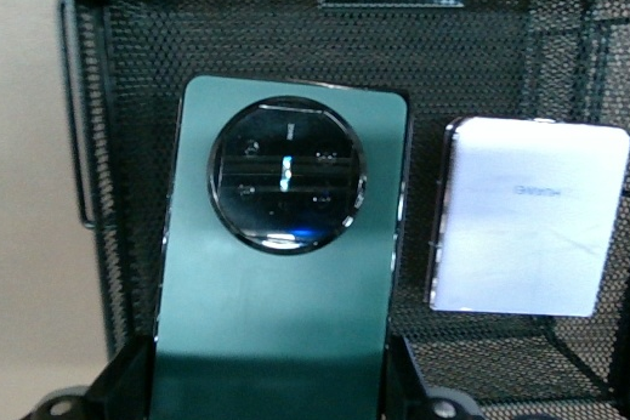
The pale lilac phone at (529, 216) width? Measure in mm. 77 mm.
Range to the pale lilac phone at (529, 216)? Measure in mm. 194 mm.
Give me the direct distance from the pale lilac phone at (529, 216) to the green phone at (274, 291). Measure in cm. 11.8 cm.
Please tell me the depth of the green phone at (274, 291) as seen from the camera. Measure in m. 0.137 m.
